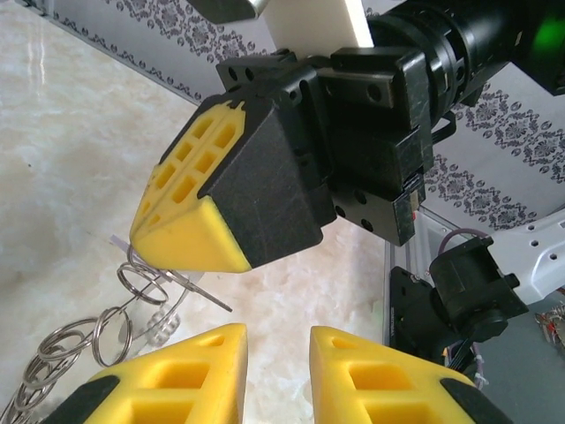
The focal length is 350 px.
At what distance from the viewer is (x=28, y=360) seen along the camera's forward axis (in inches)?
10.03

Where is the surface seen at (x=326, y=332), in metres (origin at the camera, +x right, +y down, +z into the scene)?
(0.012, 0.029, 0.084)

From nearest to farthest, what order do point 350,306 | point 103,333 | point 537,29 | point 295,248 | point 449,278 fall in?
1. point 295,248
2. point 537,29
3. point 103,333
4. point 449,278
5. point 350,306

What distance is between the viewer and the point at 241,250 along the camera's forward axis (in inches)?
4.75

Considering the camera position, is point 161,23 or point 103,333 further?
point 161,23

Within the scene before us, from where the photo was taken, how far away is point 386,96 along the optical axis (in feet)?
0.349

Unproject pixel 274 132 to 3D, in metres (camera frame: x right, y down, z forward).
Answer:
(-0.001, -0.026, 0.112)

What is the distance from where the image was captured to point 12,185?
342 millimetres

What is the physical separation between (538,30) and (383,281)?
0.379 m

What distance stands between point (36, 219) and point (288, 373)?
28.4 centimetres

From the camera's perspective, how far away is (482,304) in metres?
0.334

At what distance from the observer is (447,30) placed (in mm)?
144

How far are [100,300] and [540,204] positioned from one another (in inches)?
28.12

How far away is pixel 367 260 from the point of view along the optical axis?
1.658 ft

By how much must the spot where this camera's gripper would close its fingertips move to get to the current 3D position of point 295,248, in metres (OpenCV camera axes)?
(0.006, -0.021, 0.041)

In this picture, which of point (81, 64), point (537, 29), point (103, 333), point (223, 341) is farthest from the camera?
point (81, 64)

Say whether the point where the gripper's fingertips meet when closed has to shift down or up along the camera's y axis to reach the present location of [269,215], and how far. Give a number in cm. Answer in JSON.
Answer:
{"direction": "up", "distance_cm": 3.4}

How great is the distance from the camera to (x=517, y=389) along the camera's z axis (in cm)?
46.3

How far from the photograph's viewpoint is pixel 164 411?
6.0 centimetres

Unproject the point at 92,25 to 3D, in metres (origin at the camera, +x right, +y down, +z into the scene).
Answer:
(-0.342, -0.352, 0.637)

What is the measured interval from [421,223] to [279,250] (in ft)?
1.887

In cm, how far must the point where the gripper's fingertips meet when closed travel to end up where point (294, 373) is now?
27.5

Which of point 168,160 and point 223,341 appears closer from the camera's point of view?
point 223,341

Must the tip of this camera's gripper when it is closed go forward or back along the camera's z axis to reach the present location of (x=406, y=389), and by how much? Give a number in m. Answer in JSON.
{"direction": "back", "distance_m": 0.030}

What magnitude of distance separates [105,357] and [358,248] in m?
0.357

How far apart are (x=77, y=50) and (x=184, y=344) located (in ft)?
2.018

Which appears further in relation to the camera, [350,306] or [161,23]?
[161,23]
